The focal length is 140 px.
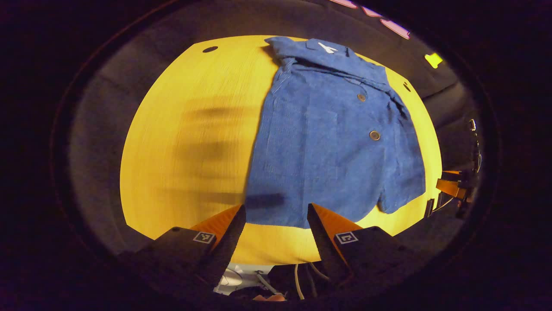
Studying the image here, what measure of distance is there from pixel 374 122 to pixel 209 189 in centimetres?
34.9

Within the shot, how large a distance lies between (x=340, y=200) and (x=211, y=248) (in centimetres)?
19.4

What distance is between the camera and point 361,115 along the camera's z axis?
23.2 centimetres

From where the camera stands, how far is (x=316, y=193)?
0.624 ft

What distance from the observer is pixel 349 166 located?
0.670ft

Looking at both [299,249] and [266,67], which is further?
[266,67]

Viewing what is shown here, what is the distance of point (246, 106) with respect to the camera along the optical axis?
210 millimetres

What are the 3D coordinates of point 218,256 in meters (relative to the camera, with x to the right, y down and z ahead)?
(-0.036, 0.070, 0.062)

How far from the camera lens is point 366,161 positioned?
0.209 m

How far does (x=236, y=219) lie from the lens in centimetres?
11.5

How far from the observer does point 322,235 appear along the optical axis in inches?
3.49

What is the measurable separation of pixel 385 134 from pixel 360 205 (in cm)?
18.6

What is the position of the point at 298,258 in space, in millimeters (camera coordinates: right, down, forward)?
(40, 196, 178)

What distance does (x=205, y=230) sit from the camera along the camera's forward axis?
0.274 feet

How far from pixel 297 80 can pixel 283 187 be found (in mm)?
220

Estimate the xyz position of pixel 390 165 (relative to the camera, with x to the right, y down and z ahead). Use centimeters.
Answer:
(24.3, 1.3, 21.5)

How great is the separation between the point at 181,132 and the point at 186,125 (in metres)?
0.017

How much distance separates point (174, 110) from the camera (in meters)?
0.202

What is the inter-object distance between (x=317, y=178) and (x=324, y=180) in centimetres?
1.3
